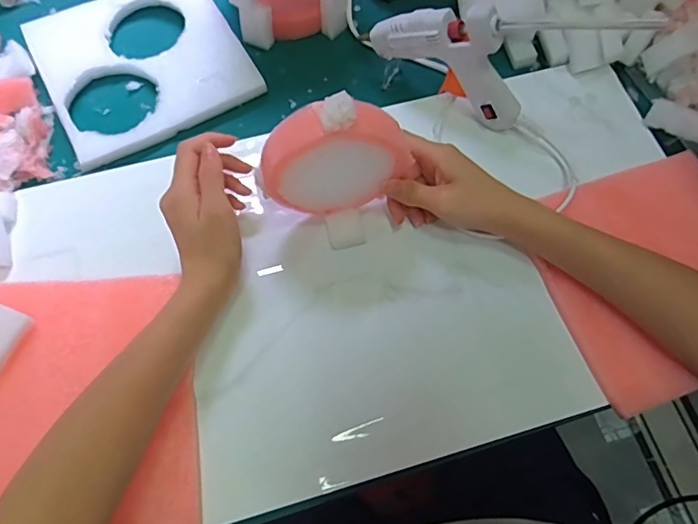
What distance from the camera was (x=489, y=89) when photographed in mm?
436

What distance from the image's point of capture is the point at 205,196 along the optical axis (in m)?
0.36

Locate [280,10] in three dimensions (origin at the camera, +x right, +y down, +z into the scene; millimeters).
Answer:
(-65, -237, 493)

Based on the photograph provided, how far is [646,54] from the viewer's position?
0.48 metres

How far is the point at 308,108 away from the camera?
33.1 cm

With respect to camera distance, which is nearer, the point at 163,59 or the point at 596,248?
the point at 596,248

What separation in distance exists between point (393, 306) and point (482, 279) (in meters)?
0.07

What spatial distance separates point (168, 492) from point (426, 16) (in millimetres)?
397

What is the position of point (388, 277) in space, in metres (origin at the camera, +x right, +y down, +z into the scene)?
(0.032, 0.012, 0.421)

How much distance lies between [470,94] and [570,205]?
12.6 cm

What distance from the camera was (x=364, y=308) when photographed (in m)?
0.41

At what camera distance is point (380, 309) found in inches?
16.33

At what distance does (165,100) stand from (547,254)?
355mm

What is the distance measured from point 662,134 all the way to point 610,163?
52 mm

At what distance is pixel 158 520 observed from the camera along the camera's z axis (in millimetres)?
338

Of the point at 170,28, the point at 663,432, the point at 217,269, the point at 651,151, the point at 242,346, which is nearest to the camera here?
the point at 217,269

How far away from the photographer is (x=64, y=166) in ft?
1.52

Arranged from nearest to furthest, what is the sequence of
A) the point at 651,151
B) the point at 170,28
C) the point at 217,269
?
the point at 217,269 < the point at 651,151 < the point at 170,28

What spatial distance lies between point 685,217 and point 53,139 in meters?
0.55

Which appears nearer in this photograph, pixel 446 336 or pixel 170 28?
pixel 446 336

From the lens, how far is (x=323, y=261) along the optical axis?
42.1 cm

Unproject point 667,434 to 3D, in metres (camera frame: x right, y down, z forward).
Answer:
(0.650, 0.352, 1.070)

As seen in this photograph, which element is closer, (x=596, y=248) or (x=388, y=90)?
(x=596, y=248)
